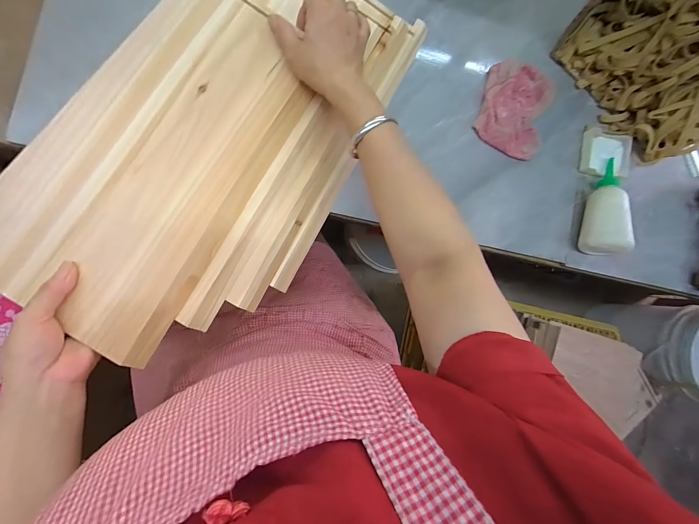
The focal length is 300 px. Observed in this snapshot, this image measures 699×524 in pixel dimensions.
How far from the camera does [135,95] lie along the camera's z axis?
338mm

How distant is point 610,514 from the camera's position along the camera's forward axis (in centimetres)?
11.5

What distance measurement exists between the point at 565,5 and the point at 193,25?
1.933ft

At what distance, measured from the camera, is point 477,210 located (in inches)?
18.49

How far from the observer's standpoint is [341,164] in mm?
419

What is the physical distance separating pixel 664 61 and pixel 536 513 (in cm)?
65.0

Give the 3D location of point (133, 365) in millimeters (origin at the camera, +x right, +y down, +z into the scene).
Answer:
(-236, 113, 326)

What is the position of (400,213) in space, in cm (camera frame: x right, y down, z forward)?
(5.2, -4.9, 30.2)

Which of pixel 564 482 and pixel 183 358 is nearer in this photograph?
pixel 564 482

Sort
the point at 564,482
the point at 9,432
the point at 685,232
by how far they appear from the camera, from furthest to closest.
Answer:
1. the point at 685,232
2. the point at 9,432
3. the point at 564,482

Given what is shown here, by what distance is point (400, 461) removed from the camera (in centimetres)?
15.1

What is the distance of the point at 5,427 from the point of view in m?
0.264

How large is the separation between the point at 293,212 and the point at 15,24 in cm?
45.1

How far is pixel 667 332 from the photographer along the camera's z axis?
975mm

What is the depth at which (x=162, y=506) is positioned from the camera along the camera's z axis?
16.0 centimetres

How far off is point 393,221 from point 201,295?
9.40 inches

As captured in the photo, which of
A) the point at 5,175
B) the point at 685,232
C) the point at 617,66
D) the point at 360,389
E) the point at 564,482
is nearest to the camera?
the point at 564,482

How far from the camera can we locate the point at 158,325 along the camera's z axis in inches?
13.12

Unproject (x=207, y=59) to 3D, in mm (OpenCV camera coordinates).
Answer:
(-167, -238, 351)

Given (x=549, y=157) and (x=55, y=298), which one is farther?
(x=549, y=157)

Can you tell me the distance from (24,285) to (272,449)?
0.344m

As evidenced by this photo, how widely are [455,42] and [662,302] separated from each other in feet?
4.578
